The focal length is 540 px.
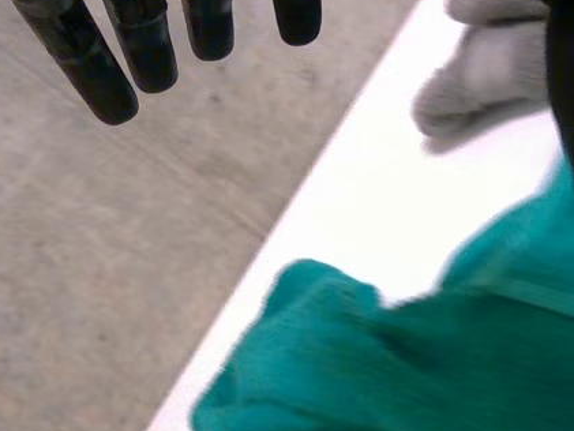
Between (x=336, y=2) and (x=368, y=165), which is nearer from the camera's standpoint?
(x=368, y=165)

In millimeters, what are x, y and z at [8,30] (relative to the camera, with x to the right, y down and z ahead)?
(-282, -187, 566)

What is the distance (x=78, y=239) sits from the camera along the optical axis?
58.4 centimetres

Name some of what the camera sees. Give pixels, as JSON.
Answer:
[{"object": "green towel", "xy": [488, 419]}]

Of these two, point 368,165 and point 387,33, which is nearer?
point 368,165

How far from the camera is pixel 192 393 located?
0.542 meters

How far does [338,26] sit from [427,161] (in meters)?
0.377

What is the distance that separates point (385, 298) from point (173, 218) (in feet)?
1.119

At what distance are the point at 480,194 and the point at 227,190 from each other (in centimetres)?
37.7

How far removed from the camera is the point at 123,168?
60.9 centimetres

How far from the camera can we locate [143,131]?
0.622m

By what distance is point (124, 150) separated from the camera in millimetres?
610

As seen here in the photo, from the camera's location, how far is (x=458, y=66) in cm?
38.8

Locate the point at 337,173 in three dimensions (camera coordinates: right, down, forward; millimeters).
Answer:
(57, -46, 599)

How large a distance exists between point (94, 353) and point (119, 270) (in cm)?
9.4

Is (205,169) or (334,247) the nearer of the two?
(334,247)

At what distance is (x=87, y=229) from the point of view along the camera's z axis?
0.589m

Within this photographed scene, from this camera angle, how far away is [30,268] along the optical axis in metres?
0.563
